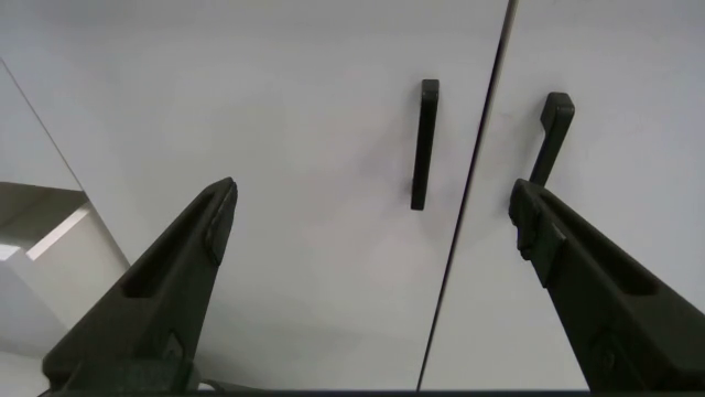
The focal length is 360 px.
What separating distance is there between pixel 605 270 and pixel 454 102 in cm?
16.2

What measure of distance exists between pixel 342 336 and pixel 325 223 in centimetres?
18.1

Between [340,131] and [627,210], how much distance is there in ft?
0.70

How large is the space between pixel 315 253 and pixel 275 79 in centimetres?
16.8

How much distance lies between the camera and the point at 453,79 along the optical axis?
219mm

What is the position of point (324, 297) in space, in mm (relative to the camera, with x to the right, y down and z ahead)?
(-29, 107, 383)

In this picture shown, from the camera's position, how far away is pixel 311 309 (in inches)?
15.81

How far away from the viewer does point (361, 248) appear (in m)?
0.33

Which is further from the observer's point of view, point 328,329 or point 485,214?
point 328,329

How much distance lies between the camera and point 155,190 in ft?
1.09

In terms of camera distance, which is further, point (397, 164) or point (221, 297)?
point (221, 297)

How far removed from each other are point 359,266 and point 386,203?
8.3 cm

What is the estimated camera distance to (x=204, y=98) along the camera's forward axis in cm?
25.9

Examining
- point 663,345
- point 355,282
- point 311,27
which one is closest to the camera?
point 663,345

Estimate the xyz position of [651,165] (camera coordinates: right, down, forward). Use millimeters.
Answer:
(196, -20, 232)

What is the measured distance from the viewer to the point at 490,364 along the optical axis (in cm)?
40.5

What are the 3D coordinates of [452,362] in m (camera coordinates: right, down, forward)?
(0.118, 0.193, 0.417)

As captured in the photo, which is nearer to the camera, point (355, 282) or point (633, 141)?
point (633, 141)

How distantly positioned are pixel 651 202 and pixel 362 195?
0.670ft

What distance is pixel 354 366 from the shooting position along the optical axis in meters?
0.47

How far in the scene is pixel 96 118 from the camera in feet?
0.95

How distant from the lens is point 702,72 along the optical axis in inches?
7.64

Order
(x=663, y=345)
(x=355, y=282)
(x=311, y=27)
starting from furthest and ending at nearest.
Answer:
1. (x=355, y=282)
2. (x=311, y=27)
3. (x=663, y=345)
